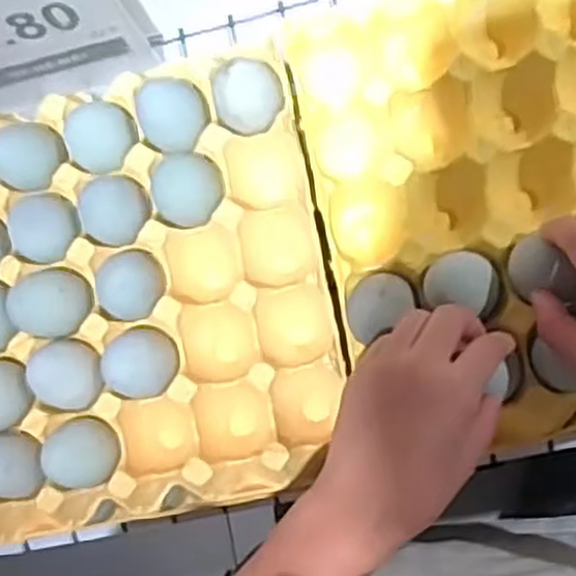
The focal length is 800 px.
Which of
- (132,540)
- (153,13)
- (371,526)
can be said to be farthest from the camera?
(132,540)

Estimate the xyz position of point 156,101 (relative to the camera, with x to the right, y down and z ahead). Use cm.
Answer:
(-8.0, -11.3, 50.7)

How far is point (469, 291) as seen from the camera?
44.9 centimetres

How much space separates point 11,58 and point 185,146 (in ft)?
0.46

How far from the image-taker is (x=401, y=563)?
1.557ft

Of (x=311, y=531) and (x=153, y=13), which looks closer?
(x=311, y=531)

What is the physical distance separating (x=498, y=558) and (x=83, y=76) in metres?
0.44

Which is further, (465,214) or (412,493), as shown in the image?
(465,214)

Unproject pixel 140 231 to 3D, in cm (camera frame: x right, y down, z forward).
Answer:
(-9.2, -3.4, 50.6)

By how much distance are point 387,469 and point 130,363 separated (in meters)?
0.19

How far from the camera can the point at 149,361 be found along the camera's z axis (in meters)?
0.47

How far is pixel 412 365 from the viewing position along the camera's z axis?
37.8 centimetres

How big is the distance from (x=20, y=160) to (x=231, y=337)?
0.572 ft

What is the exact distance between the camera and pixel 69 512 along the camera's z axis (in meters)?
0.50

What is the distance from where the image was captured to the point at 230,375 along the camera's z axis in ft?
1.61

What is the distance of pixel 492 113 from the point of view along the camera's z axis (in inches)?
19.87

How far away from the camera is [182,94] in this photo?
0.51 metres

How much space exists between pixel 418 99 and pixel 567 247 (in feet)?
0.48

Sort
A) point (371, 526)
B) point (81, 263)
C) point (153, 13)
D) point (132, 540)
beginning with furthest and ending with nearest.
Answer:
point (132, 540)
point (153, 13)
point (81, 263)
point (371, 526)

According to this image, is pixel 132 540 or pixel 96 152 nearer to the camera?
pixel 96 152

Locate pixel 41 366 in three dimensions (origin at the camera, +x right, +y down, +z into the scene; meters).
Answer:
(-0.152, 0.049, 0.490)

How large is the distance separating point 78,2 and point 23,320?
7.73 inches

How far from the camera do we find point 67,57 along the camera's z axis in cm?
57.0
